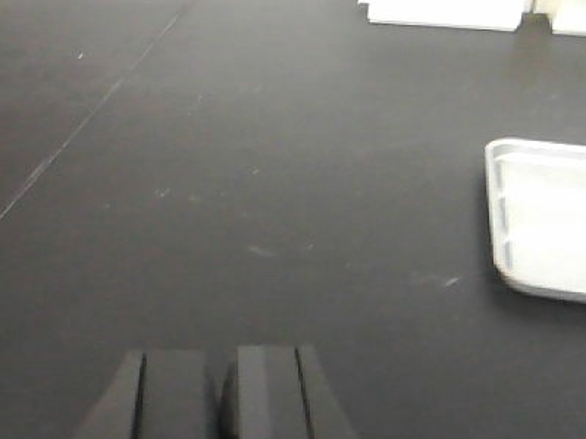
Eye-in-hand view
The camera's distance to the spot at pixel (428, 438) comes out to 29.1 cm.
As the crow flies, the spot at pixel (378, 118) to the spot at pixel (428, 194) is 10.0 cm.
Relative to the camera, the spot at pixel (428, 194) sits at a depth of 43.7 cm.
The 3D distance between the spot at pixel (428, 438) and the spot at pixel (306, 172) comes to 20.3 cm.
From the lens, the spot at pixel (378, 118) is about 51.6 cm away.
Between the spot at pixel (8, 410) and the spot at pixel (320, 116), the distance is 30.6 cm.
